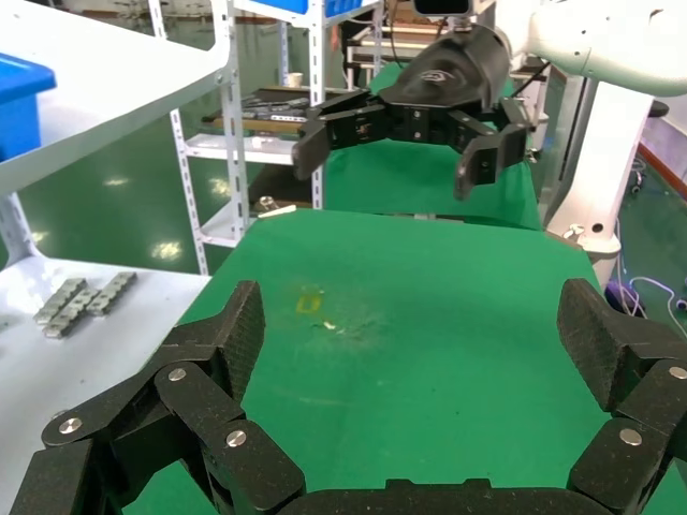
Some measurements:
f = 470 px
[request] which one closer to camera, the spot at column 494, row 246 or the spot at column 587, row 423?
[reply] The spot at column 587, row 423
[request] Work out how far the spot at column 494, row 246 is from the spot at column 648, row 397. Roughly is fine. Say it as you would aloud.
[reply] Six hundred ninety-one millimetres
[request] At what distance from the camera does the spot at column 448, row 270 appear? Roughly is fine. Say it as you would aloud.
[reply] Six hundred ninety-four millimetres
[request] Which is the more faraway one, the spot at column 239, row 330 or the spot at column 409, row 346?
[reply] The spot at column 409, row 346
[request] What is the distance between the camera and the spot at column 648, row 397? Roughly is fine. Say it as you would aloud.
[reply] Ninety-two millimetres
